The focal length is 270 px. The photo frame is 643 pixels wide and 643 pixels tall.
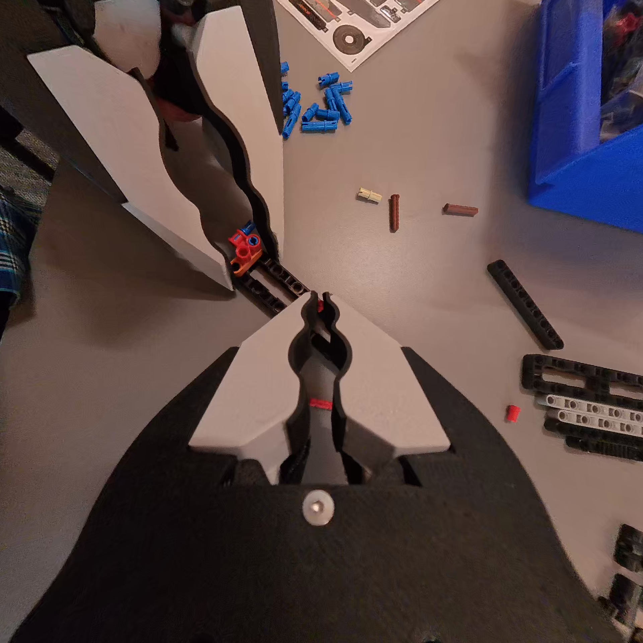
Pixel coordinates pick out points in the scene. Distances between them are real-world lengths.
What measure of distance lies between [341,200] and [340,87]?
8.0 cm

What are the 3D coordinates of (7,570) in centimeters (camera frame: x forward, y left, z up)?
(13.1, 15.3, -12.1)

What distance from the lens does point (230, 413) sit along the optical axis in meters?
0.071

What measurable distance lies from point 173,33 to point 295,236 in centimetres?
9.8

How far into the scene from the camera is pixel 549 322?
188mm

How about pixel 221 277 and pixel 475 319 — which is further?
pixel 475 319

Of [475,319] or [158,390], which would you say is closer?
[158,390]

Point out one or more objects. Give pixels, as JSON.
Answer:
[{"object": "small red pin", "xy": [320, 305]}]

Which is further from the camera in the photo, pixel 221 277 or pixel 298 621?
pixel 221 277

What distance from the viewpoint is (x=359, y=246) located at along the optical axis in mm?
178

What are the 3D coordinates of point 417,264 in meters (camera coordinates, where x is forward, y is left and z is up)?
(0.182, -0.065, 0.038)

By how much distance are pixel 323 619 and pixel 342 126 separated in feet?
0.764

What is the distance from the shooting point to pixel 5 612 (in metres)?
0.129

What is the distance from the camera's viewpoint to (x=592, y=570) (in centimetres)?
16.8

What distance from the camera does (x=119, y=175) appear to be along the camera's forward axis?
97 mm

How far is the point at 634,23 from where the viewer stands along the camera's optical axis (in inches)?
7.49

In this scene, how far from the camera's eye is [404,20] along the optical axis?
0.205 metres

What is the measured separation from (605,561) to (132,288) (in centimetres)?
33.5
